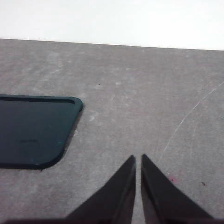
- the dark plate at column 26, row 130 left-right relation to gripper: left
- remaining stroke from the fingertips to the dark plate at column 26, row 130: 7.0 in
